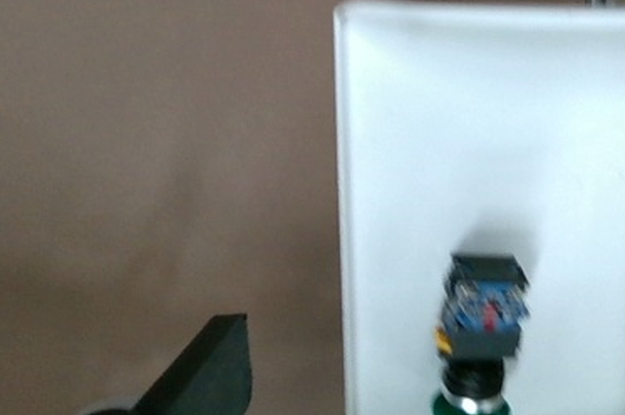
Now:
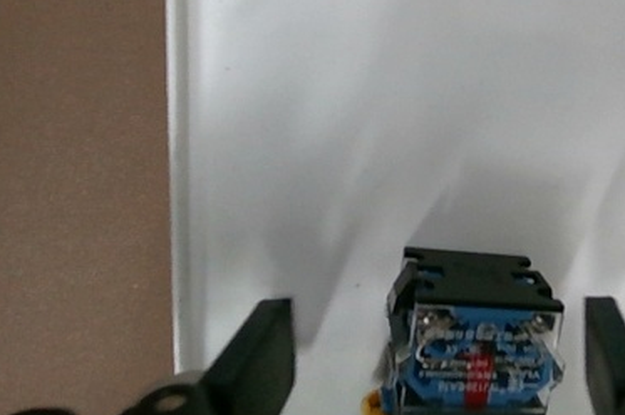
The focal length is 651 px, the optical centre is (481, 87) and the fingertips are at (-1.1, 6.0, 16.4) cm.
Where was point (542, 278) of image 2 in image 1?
[519, 265]
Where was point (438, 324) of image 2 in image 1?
[468, 290]
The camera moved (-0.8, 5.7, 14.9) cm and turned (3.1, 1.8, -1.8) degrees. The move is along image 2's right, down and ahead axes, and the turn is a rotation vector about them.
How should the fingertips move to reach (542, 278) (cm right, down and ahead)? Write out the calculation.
Match in image 1: (519, 265)
Lens distortion: small
With the camera's turn undone = (519, 265) rotated by (-3.1, -1.8, 1.8) degrees = (493, 304)
Disparity in x = 493 - 542 = -49 px
Pixels from centre = 493 - 481 = 12 px
Depth = (focal length · move right - pixels from centre · move ahead) / disparity = (651 · (-0.8) - 12 · 14.9) / (-49) = (-520.8 - 178.8) / (-49) = -699.6 / (-49) = 14.3 cm
Right of the camera = (x - centre x) · depth / focal length = (542 - 481) · 14.3 / 651 = 1.3 cm
Down from the camera = (y - centre y) · depth / focal length = (278 - 87) · 14.3 / 651 = 4.2 cm
From the fingertips = (right, down, depth) - fingertips = (1.3, 4.2, 14.3) - (-1.1, 6.0, 16.4) = (2.4, -1.8, -2.1) cm
Between the fingers? no
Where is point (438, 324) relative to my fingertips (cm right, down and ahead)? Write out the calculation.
Match in image 1: (468, 290)
Lens distortion: small
With the camera's turn undone = (468, 290) rotated by (-3.1, -1.8, 1.8) degrees = (440, 329)
Disparity in y = 329 - 324 = 5 px, too small to triangulate
Depth by eye ≈ 13.3 cm
Right of the camera = (x - centre x) · depth / focal length = (438 - 481) · 13.3 / 651 = -0.9 cm
Down from the camera = (y - centre y) · depth / focal length = (324 - 87) · 13.3 / 651 = 4.8 cm
From the fingertips = (right, down, depth) - fingertips = (-0.9, 4.8, 13.3) - (-1.1, 6.0, 16.4) = (0.2, -1.2, -3.1) cm
Between the fingers? maybe
